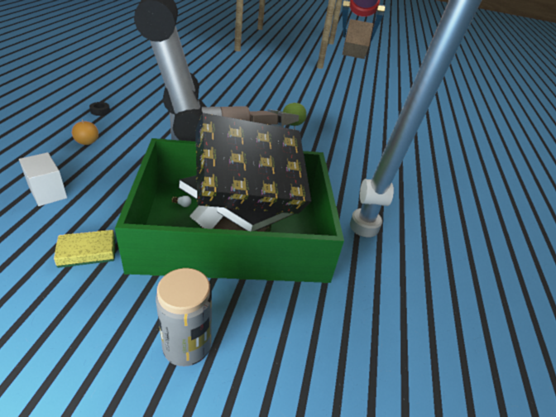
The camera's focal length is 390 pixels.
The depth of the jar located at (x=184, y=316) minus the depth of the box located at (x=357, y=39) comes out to -601mm.
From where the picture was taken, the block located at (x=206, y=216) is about 766mm away.
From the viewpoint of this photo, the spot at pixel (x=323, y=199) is 857mm away.
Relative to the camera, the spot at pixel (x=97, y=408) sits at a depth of 561mm.
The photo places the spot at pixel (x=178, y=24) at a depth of 1943mm.
